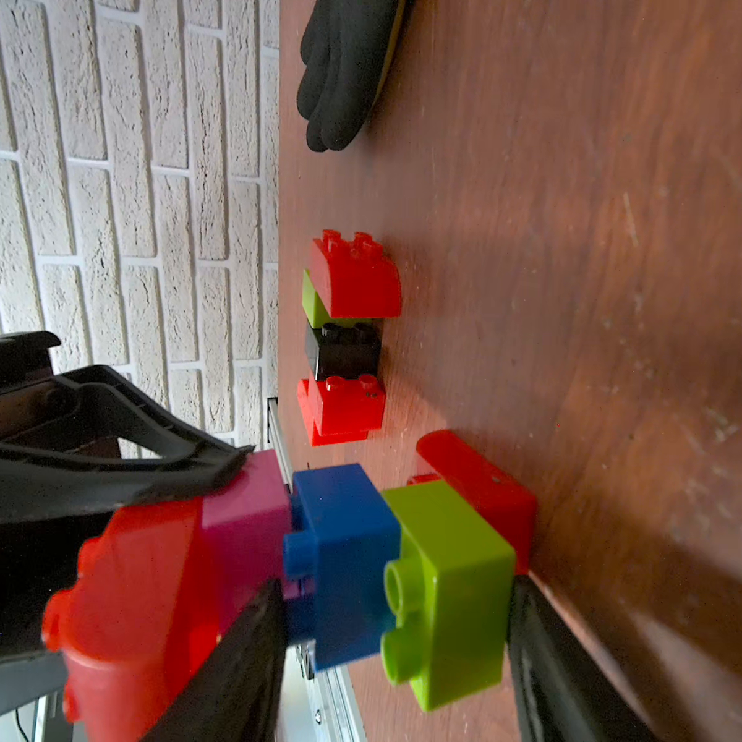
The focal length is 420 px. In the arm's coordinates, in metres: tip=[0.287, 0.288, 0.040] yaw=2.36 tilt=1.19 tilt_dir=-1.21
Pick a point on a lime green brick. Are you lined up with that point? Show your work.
Lime green brick: at (448, 583)
Where the gripper would land if it went straight down: (403, 601)
Offset right in the picture: about 0.015 m
Offset up in the picture: about 0.011 m
Picture right, in the arm's axes = (cos(yaw), sin(yaw)) = (cos(2.36), sin(2.36)) = (-0.710, 0.704)
Picture up, in the arm's axes = (-sin(yaw), cos(yaw)) = (-0.704, -0.710)
Move = offset right * picture right + offset up * picture up = 0.015 * (-0.710, 0.704) + 0.011 * (-0.704, -0.710) = (-0.018, 0.003) m
Target = tip + move = (0.287, 0.288) + (-0.018, 0.003) = (0.269, 0.291) m
Distance to move = sqrt((-0.018)^2 + 0.003^2) = 0.018 m
Lined up (within 0.02 m)? 0.018 < 0.02, so yes
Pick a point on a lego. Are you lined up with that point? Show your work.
Lego: at (345, 539)
Where the gripper would land if it went straight down: (403, 601)
Offset right in the picture: about -0.002 m
Offset up in the picture: about 0.015 m
Picture right, in the arm's axes = (cos(yaw), sin(yaw)) = (cos(2.36), sin(2.36)) = (-0.710, 0.704)
Picture up, in the arm's axes = (-sin(yaw), cos(yaw)) = (-0.704, -0.710)
Move = offset right * picture right + offset up * picture up = -0.002 * (-0.710, 0.704) + 0.015 * (-0.704, -0.710) = (-0.009, -0.012) m
Target = tip + move = (0.287, 0.288) + (-0.009, -0.012) = (0.278, 0.276) m
Distance to move = sqrt((-0.009)^2 + (-0.012)^2) = 0.015 m
Lined up (within 0.02 m)? 0.015 < 0.02, so yes
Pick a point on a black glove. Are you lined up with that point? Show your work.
Black glove: at (349, 37)
Where the gripper would land if it went straight down: (403, 601)
Offset right in the picture: about -0.080 m
Offset up in the picture: about 0.163 m
Picture right, in the arm's axes = (cos(yaw), sin(yaw)) = (cos(2.36), sin(2.36)) = (-0.710, 0.704)
Picture up, in the arm's axes = (-sin(yaw), cos(yaw)) = (-0.704, -0.710)
Move = offset right * picture right + offset up * picture up = -0.080 * (-0.710, 0.704) + 0.163 * (-0.704, -0.710) = (-0.058, -0.172) m
Target = tip + move = (0.287, 0.288) + (-0.058, -0.172) = (0.229, 0.116) m
Distance to move = sqrt((-0.058)^2 + (-0.172)^2) = 0.182 m
Lined up (within 0.02 m)? 0.182 >= 0.02, so no
